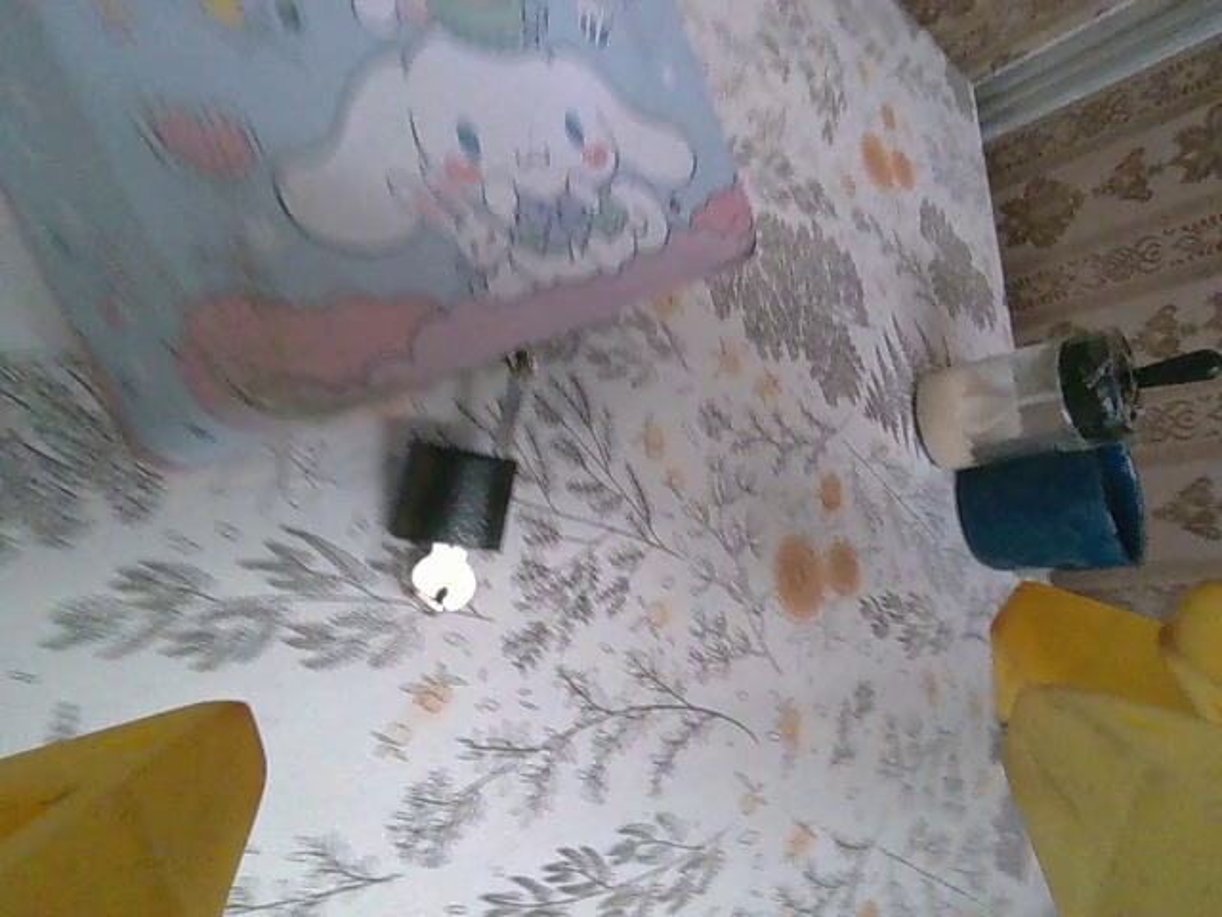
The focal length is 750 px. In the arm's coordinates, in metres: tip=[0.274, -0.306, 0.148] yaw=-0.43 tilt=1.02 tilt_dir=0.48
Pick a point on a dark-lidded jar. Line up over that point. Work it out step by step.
Dark-lidded jar: at (1003, 402)
Going straight down, the gripper lands at: (264, 709)
Error right in the image ≈ 0.369 m
Error up in the image ≈ 0.155 m
Image right, in the arm's axes = (cos(yaw), sin(yaw)) = (cos(-0.43), sin(-0.43)) = (0.909, -0.417)
Image up, in the arm's axes = (-sin(yaw), cos(yaw)) = (0.417, 0.909)
Move = error right * image right + error up * image up = 0.369 * (0.909, -0.417) + 0.155 * (0.417, 0.909) = (0.400, -0.013) m
New position = tip + move = (0.274, -0.306) + (0.400, -0.013) = (0.674, -0.319) m
Length of the move = sqrt(0.400^2 + (-0.013)^2) = 0.400 m
Lined up to begin with (within 0.02 m)? 0.400 >= 0.02, so no
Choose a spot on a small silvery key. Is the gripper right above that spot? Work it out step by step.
Small silvery key: at (442, 575)
Going straight down, the gripper lands at: (264, 709)
Error right in the image ≈ 0.046 m
Error up in the image ≈ 0.036 m
Image right, in the arm's axes = (cos(yaw), sin(yaw)) = (cos(-0.43), sin(-0.43)) = (0.909, -0.417)
Image up, in the arm's axes = (-sin(yaw), cos(yaw)) = (0.417, 0.909)
Move = error right * image right + error up * image up = 0.046 * (0.909, -0.417) + 0.036 * (0.417, 0.909) = (0.057, 0.014) m
New position = tip + move = (0.274, -0.306) + (0.057, 0.014) = (0.331, -0.292) m
Length of the move = sqrt(0.057^2 + 0.014^2) = 0.059 m
Lined up (within 0.02 m)? 0.059 >= 0.02, so no
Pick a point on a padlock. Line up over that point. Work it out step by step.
Padlock: at (455, 493)
Going straight down, the gripper lands at: (264, 709)
Error right in the image ≈ 0.039 m
Error up in the image ≈ 0.057 m
Image right, in the arm's axes = (cos(yaw), sin(yaw)) = (cos(-0.43), sin(-0.43)) = (0.909, -0.417)
Image up, in the arm's axes = (-sin(yaw), cos(yaw)) = (0.417, 0.909)
Move = error right * image right + error up * image up = 0.039 * (0.909, -0.417) + 0.057 * (0.417, 0.909) = (0.059, 0.036) m
New position = tip + move = (0.274, -0.306) + (0.059, 0.036) = (0.333, -0.270) m
Length of the move = sqrt(0.059^2 + 0.036^2) = 0.069 m
Lined up to begin with (within 0.02 m)? 0.069 >= 0.02, so no
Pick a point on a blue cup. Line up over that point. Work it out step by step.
Blue cup: at (1051, 507)
Going straight down, the gripper lands at: (264, 709)
Error right in the image ≈ 0.414 m
Error up in the image ≈ 0.098 m
Image right, in the arm's axes = (cos(yaw), sin(yaw)) = (cos(-0.43), sin(-0.43)) = (0.909, -0.417)
Image up, in the arm's axes = (-sin(yaw), cos(yaw)) = (0.417, 0.909)
Move = error right * image right + error up * image up = 0.414 * (0.909, -0.417) + 0.098 * (0.417, 0.909) = (0.417, -0.084) m
New position = tip + move = (0.274, -0.306) + (0.417, -0.084) = (0.691, -0.390) m
Length of the move = sqrt(0.417^2 + (-0.084)^2) = 0.425 m
Lined up to begin with (within 0.02 m)? 0.425 >= 0.02, so no
